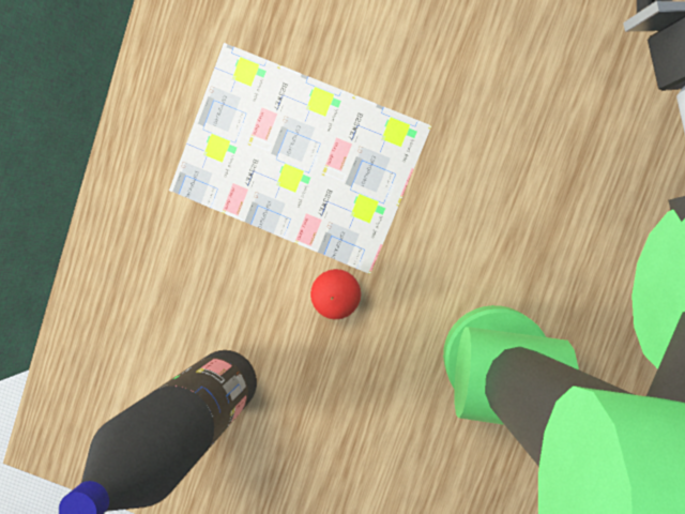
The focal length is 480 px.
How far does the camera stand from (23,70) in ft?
2.516

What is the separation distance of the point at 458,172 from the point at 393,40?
0.192m

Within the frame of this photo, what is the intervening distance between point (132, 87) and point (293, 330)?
0.396m

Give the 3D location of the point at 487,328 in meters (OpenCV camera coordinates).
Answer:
(0.182, 0.089, 0.598)

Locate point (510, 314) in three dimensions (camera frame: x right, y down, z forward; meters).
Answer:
(0.209, 0.072, 0.594)

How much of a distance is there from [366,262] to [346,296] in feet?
0.232

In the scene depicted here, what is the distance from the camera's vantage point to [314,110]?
642 mm

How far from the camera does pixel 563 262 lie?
0.616 meters

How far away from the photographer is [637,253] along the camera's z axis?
604 millimetres

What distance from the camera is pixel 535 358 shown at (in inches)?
16.76

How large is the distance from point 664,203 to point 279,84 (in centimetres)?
51.9

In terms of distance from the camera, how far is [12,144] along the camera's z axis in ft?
2.606

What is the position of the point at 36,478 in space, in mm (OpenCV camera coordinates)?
(-1079, 783, 1765)

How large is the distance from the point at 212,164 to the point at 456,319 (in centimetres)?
38.8

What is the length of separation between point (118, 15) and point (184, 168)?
0.467 meters

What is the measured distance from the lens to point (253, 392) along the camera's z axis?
0.660 metres

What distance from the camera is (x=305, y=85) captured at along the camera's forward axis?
642 mm

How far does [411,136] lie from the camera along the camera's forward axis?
0.629 meters
